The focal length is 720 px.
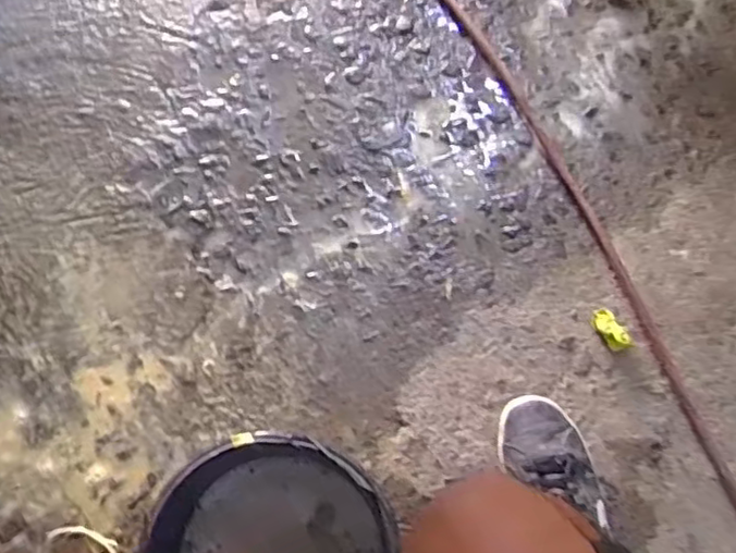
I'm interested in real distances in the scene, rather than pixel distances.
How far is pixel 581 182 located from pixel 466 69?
0.244 m

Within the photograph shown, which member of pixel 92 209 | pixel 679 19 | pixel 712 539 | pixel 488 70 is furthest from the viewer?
pixel 679 19

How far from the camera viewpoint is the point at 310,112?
1.050 meters

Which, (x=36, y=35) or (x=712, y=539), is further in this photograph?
(x=36, y=35)

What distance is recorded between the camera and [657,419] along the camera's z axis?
0.904m

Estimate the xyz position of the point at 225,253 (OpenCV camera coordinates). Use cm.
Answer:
(-19.3, -3.2, 97.4)

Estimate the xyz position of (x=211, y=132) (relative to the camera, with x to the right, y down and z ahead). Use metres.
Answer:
(-0.227, -0.209, 1.040)

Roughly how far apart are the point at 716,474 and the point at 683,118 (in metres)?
0.540

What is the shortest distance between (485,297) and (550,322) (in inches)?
3.60

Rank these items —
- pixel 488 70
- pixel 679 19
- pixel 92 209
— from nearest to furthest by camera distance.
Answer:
pixel 92 209, pixel 488 70, pixel 679 19

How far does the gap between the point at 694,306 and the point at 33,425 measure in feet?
2.849

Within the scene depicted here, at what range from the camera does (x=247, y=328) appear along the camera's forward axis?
0.940 m

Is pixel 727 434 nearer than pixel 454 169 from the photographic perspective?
Yes

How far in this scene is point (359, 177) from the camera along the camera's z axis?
3.337 feet

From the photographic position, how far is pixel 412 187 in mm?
1015

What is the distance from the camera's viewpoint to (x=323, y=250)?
982mm

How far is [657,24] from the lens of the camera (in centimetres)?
117.5

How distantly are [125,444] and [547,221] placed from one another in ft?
2.076

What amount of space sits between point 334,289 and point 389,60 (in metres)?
0.377

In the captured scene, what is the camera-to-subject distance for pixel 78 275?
96.0cm

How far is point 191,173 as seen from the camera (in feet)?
3.329

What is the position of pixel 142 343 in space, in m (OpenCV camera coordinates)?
(-0.292, 0.087, 0.925)

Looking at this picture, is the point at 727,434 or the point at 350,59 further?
the point at 350,59
